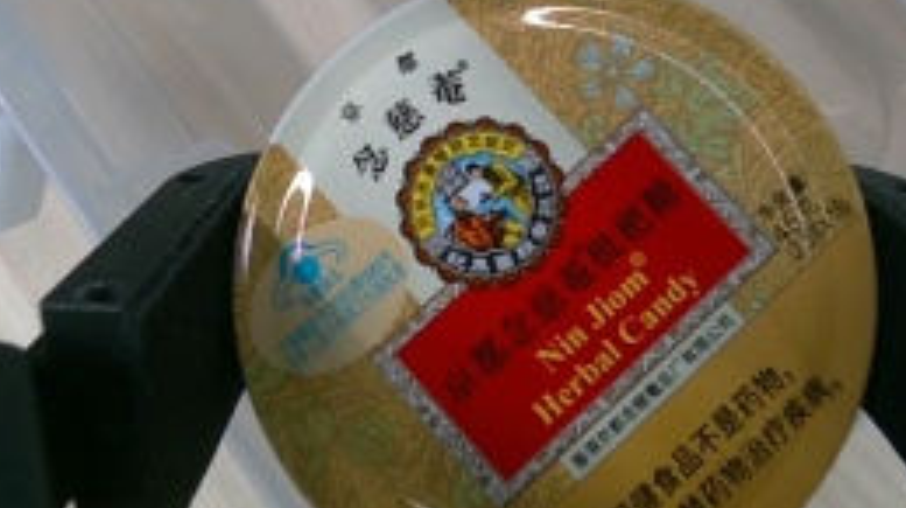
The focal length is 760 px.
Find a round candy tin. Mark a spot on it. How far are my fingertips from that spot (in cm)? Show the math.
Where the fingertips would meet: pixel (520, 187), depth ≈ 11.2 cm
Round candy tin: pixel (557, 282), depth ≈ 7.1 cm
Ahead = object depth − fingertip depth = 7.1 − 11.2 = -4.1 cm
Right of the fingertips ≈ 0.0 cm
Down from the fingertips ≈ 0.6 cm
Straight-line distance = √(ahead² + right² + down²) = √((-4.1)² + 0.0² + 0.6²) = 4.1 cm
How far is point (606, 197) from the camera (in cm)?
7.2
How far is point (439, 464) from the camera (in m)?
0.07
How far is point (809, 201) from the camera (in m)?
0.07
